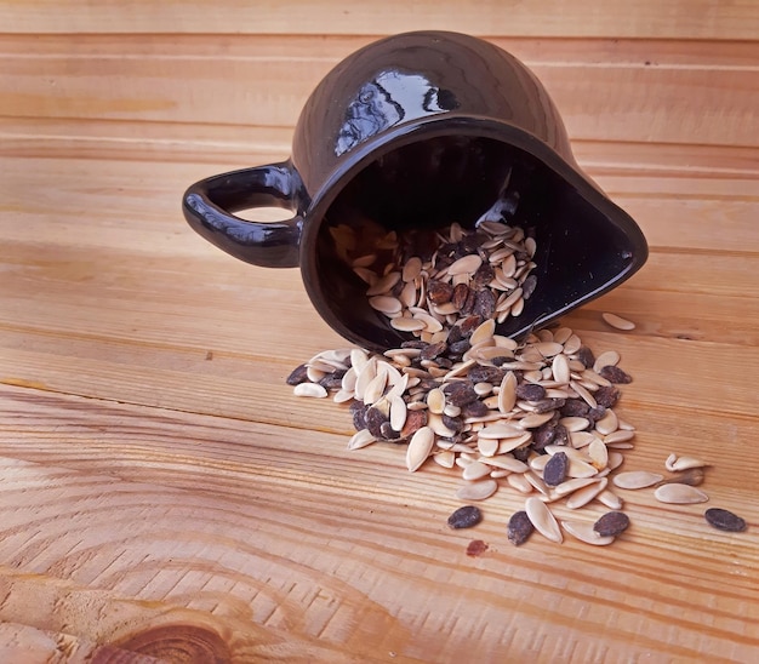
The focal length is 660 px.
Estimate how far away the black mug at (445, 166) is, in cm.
18.7
